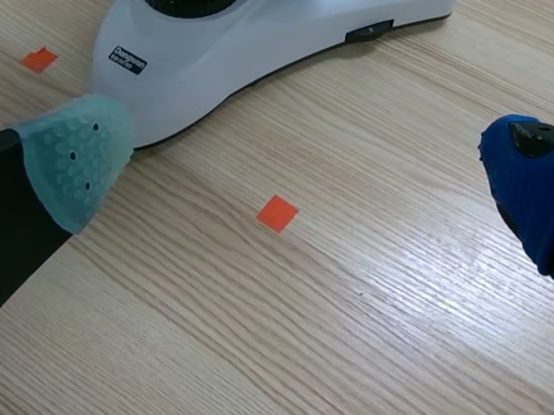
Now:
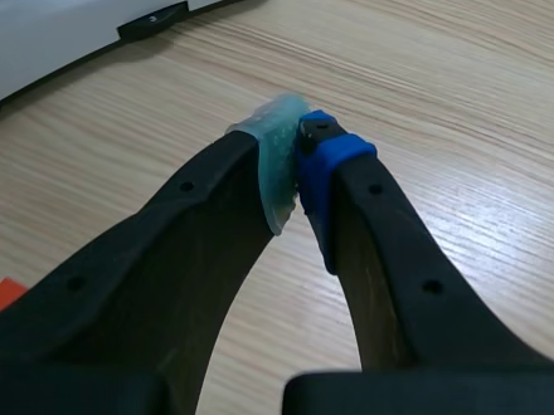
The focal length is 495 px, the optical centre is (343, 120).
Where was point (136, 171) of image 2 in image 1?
[356, 138]
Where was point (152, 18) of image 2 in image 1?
[370, 29]
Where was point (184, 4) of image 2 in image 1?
[391, 22]
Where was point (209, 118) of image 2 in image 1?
[405, 108]
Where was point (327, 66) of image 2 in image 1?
[490, 82]
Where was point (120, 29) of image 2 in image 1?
[347, 34]
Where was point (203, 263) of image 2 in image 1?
on the gripper
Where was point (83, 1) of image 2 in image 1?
[335, 12]
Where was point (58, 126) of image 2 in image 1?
[299, 98]
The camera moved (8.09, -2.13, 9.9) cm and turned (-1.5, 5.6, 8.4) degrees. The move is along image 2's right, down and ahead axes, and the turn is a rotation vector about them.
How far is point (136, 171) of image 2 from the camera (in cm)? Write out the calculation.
Same point in image 1: (356, 138)
Lens distortion: small
With the camera's turn undone = (356, 138) rotated by (1.5, -5.6, -8.4) degrees = (309, 127)
Disparity in x = 309 − 136 = 173 px
Pixels from centre = 309 − 343 = -34 px
Depth = (focal length × move right − pixels from centre × move ahead) ÷ disparity = (495 × 8.09 − (-34) × 9.9) ÷ 173 = (4004.55 − (-336.6)) ÷ 173 = 4341.15 ÷ 173 = 25.1 cm
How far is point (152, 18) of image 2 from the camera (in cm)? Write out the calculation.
Same point in image 1: (370, 29)
Lens distortion: small
With the camera's turn undone = (370, 29) rotated by (1.5, -5.6, -8.4) degrees = (307, 16)
Disparity in x = 307 − 152 = 155 px
Pixels from centre = 307 − 343 = -36 px
Depth = (focal length × move right − pixels from centre × move ahead) ÷ disparity = (495 × 8.09 − (-36) × 9.9) ÷ 155 = (4004.55 − (-356.4)) ÷ 155 = 4360.95 ÷ 155 = 28.1 cm
